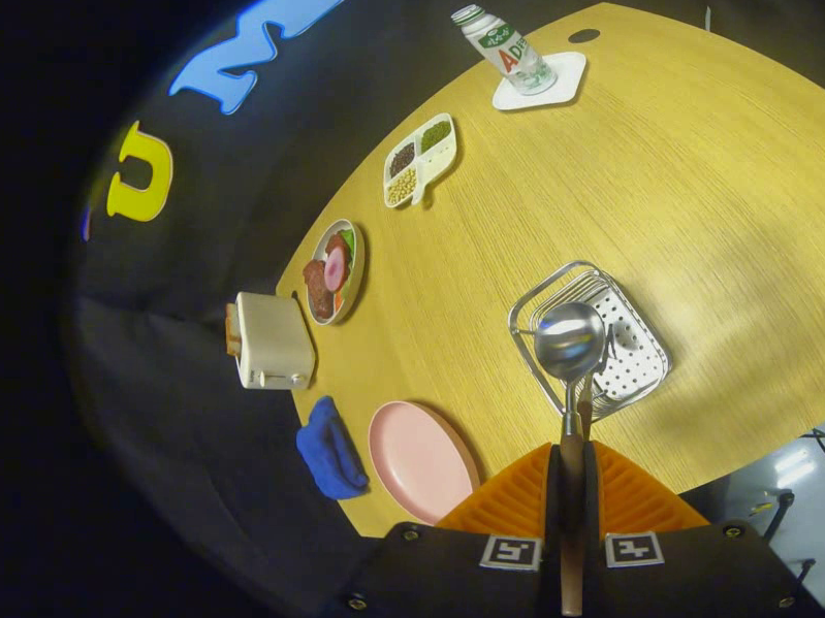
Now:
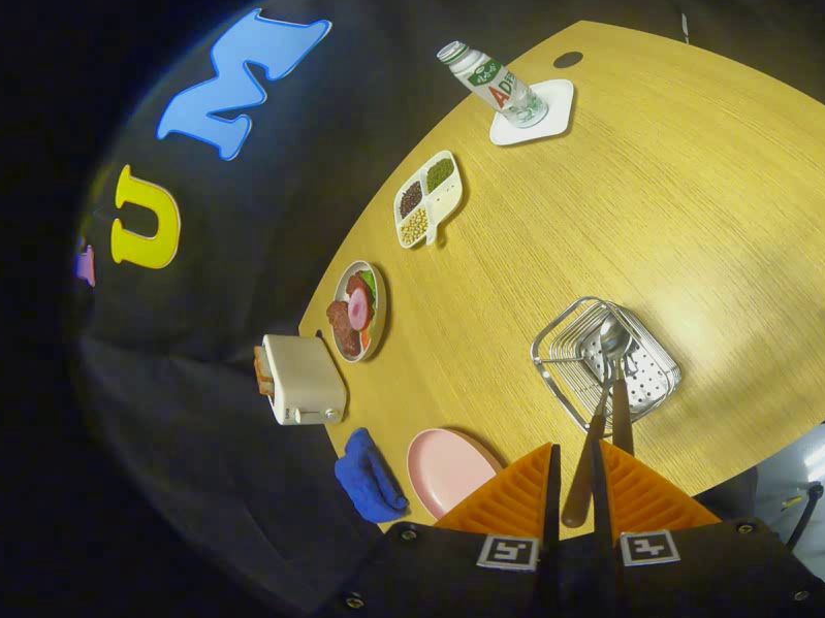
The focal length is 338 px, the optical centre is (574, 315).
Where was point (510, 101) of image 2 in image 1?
[518, 66]
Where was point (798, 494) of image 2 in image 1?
[768, 501]
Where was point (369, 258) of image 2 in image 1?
[352, 217]
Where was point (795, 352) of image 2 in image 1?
[796, 347]
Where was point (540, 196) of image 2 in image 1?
[538, 162]
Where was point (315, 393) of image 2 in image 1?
[283, 356]
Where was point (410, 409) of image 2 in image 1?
[377, 378]
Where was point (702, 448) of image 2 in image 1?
[688, 443]
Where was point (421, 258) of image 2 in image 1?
[405, 219]
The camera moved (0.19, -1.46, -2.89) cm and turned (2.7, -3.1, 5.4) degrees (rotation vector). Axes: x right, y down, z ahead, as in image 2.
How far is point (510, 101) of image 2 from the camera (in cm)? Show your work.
Match in image 1: (518, 66)
Lens distortion: too large to triangulate
Estimated depth ≈ 37.3 cm
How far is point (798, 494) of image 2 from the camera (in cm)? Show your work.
Match in image 1: (768, 501)
Lens distortion: too large to triangulate
Estimated depth ≈ 77.9 cm
